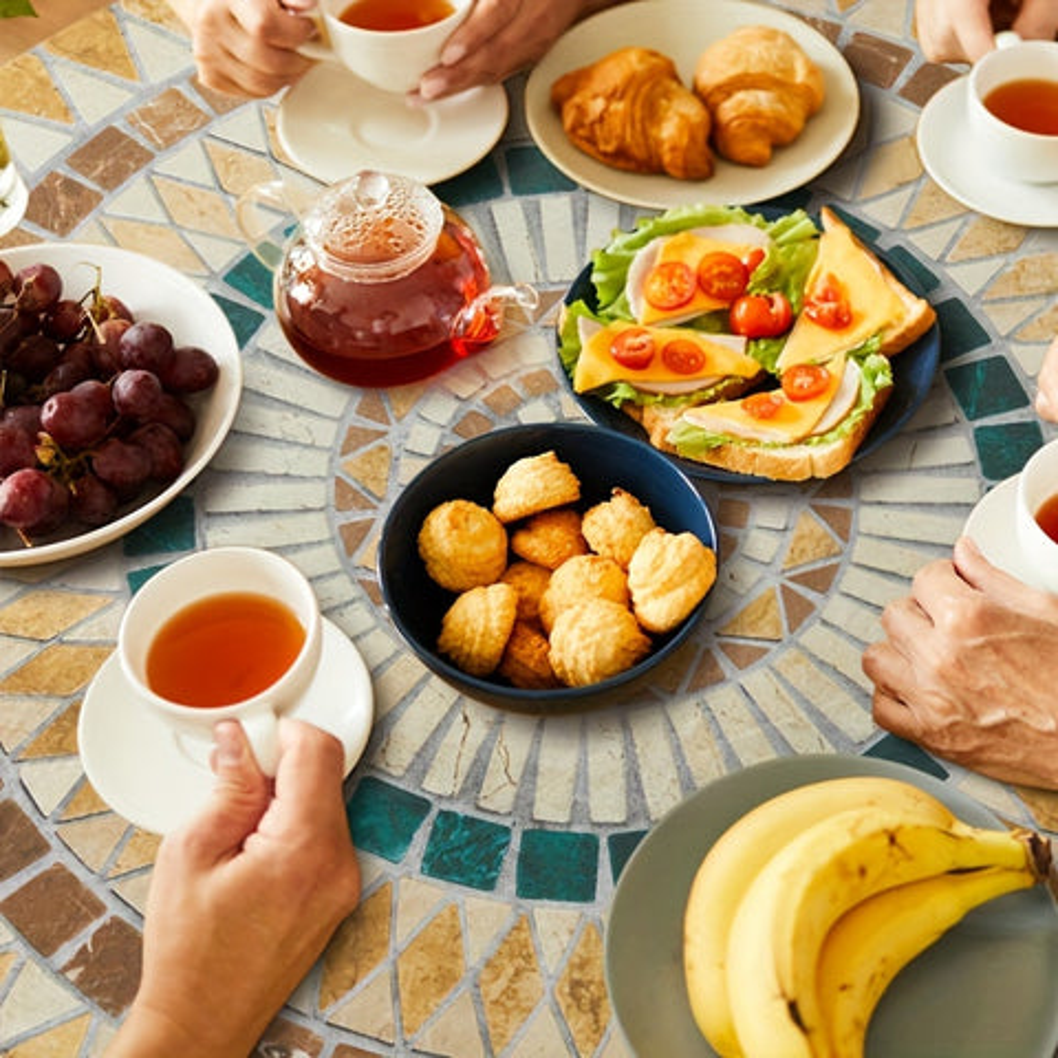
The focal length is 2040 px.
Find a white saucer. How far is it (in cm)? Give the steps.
Position in the image: (168, 770)
Edges: (84, 770), (371, 691)
Size in the image = sqrt((371 - 84)**2 + (770 - 691)**2) = 298 px
Real size ~ 14.3 cm
Depth = focal length * real size / size in the image = 2040 * 14.3 / 298 = 97.9 cm
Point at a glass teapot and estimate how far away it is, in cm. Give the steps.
Position in the image: (378, 278)
Edges: (236, 210), (499, 331)
Size in the image = sqrt((499 - 236)**2 + (331 - 210)**2) = 289 px
Real size ~ 15.4 cm
Depth = focal length * real size / size in the image = 2040 * 15.4 / 289 = 108.7 cm
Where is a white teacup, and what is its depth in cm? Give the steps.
Position in the image: (228, 662)
Edges: (201, 763), (239, 547)
Size in the image = sqrt((239 - 201)**2 + (763 - 547)**2) = 219 px
Real size ~ 10.2 cm
Depth = focal length * real size / size in the image = 2040 * 10.2 / 219 = 95.0 cm
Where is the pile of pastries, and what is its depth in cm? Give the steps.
Position in the image: (558, 578)
Edges: (426, 569), (710, 587)
Size in the image = sqrt((710 - 426)**2 + (587 - 569)**2) = 285 px
Real size ~ 13.9 cm
Depth = focal length * real size / size in the image = 2040 * 13.9 / 285 = 99.5 cm
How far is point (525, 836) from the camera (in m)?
0.950
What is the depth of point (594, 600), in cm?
98.1
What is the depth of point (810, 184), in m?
1.191
